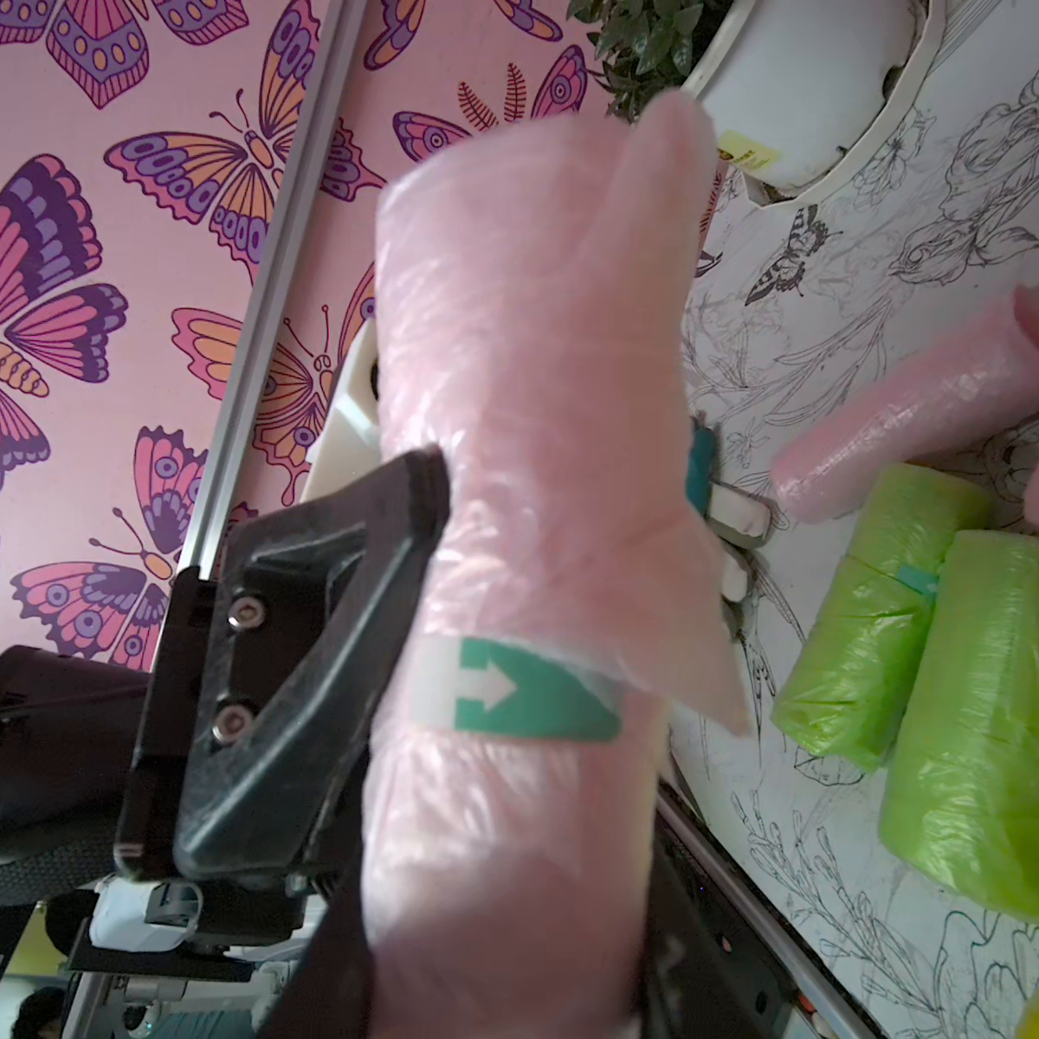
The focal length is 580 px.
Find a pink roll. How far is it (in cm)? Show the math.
Location: (960, 391)
Endpoints: (891, 368), (944, 450)
Size in pixels = sqrt((944 - 891)**2 + (450 - 368)**2) = 98 px
True size ~ 4.7 cm
Depth = focal length * true size / size in pixels = 580 * 4.7 / 98 = 27.8 cm
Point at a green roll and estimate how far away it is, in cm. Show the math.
Location: (844, 694)
Endpoints: (820, 755), (942, 474)
Size in pixels = sqrt((942 - 820)**2 + (755 - 474)**2) = 306 px
True size ~ 13.8 cm
Depth = focal length * true size / size in pixels = 580 * 13.8 / 306 = 26.2 cm
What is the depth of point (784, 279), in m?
0.470
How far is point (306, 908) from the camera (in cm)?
7.4
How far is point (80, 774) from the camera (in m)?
0.166
